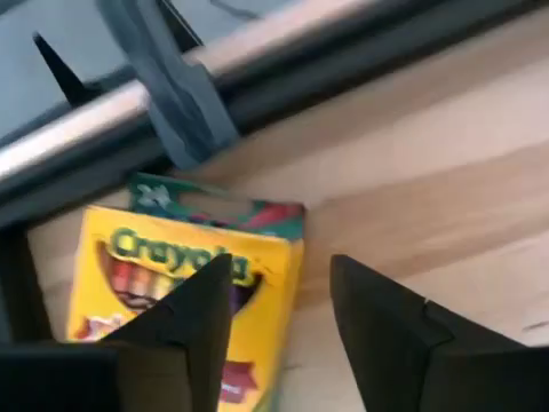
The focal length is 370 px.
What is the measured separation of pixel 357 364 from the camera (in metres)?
0.088

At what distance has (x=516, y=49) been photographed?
129 millimetres

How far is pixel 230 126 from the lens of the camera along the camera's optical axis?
0.123 metres

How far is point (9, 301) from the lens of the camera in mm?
143

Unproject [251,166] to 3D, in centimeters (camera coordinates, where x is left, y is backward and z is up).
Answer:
(0.9, -14.3, 1.5)

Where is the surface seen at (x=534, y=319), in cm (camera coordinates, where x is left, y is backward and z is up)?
(-8.2, -12.2, -3.6)

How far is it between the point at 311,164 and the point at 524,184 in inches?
2.74

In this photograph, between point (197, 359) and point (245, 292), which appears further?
point (245, 292)

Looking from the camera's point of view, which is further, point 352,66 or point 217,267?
point 352,66

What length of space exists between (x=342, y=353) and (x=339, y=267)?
0.049 metres

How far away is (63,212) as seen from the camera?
157mm

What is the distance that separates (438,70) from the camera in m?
0.133

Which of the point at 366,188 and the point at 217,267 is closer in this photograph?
the point at 217,267

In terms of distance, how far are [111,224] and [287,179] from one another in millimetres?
65

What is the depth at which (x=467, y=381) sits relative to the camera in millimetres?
51

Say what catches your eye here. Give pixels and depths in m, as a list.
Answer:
- yellow-and-green crayon box (263,317): 0.112 m

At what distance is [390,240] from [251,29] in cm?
9.7

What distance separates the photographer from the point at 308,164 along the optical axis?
5.48 inches
